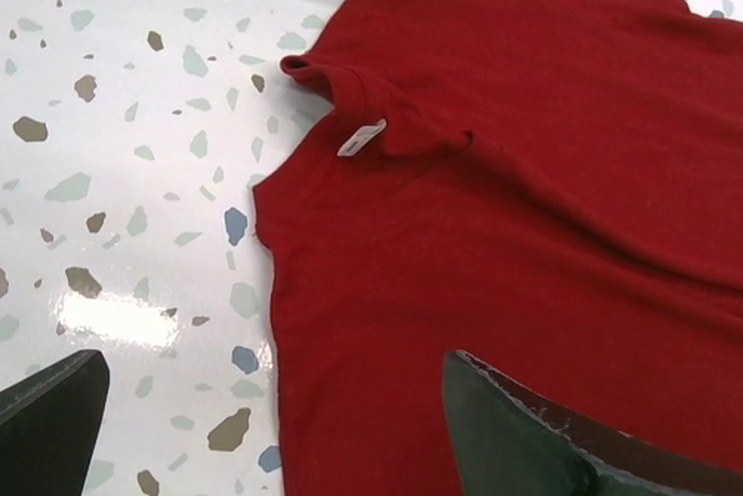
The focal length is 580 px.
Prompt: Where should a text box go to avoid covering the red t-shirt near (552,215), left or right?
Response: Left.

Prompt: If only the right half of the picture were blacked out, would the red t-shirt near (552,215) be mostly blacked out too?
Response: Yes.

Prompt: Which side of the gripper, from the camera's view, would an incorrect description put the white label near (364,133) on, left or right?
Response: Left.

